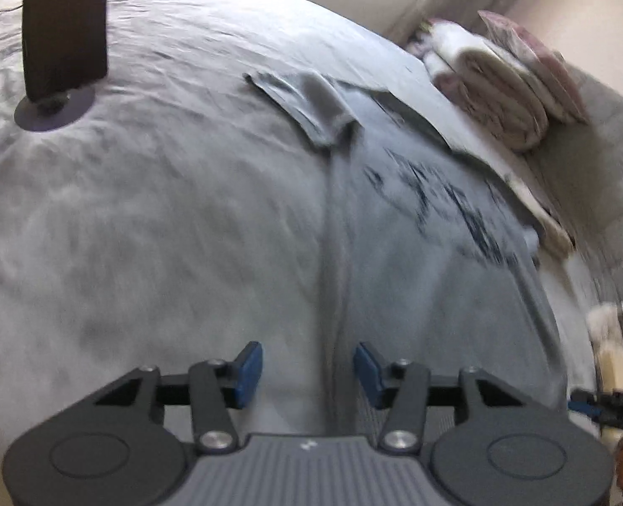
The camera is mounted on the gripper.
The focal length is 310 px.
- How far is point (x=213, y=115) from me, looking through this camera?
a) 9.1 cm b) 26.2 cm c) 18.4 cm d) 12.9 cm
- b)
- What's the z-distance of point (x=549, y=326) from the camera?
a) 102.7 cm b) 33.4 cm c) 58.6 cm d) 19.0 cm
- b)
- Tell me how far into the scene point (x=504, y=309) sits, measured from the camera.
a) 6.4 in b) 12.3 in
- b)
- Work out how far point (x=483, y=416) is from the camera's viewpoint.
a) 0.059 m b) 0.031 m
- a)
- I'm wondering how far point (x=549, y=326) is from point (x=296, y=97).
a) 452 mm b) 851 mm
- a)
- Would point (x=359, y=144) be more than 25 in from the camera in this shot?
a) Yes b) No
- b)
